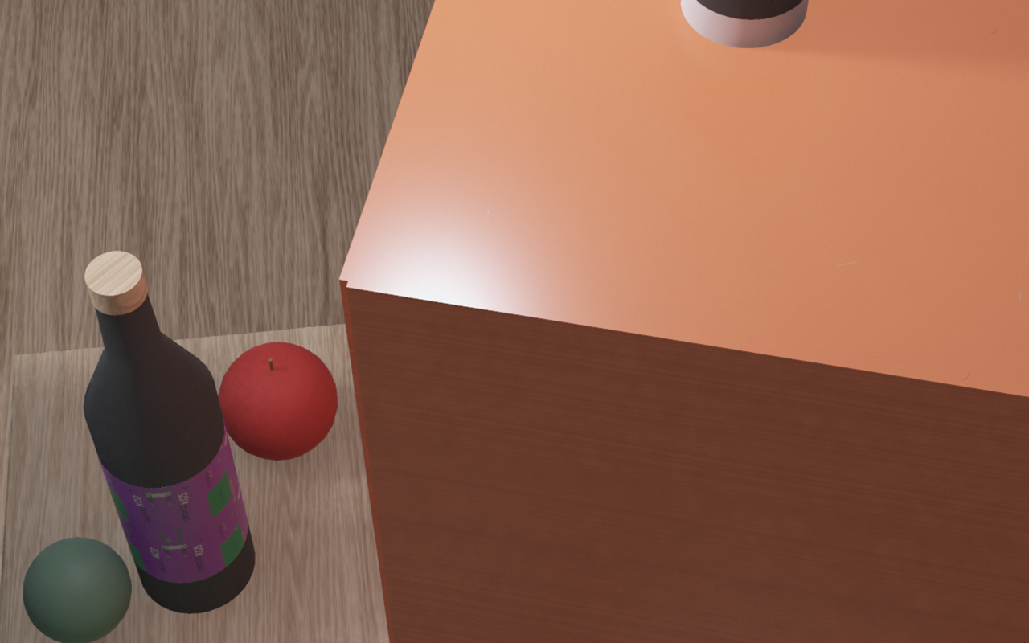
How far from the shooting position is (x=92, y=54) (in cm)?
267.2

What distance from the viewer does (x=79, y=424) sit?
129.5cm

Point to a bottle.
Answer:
(164,450)

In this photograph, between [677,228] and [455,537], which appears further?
[455,537]

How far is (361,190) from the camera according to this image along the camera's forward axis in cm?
250.8

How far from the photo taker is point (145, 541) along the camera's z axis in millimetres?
1139

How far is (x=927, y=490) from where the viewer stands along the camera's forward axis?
0.678 meters

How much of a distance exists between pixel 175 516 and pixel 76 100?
1.615 metres

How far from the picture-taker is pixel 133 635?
1.196m

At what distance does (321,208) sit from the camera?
2.490 meters

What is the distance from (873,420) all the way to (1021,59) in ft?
0.543

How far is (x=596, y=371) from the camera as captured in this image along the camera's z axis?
26.13 inches

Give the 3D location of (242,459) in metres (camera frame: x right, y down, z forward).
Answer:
(-0.185, 0.094, 1.276)

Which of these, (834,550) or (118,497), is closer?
(834,550)

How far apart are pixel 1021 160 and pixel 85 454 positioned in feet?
2.544

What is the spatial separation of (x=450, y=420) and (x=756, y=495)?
11.8cm

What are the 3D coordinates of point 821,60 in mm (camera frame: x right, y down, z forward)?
(118, -100, 720)

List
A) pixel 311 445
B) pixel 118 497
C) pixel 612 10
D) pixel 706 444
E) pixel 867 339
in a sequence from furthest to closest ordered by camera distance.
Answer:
pixel 311 445
pixel 118 497
pixel 612 10
pixel 706 444
pixel 867 339
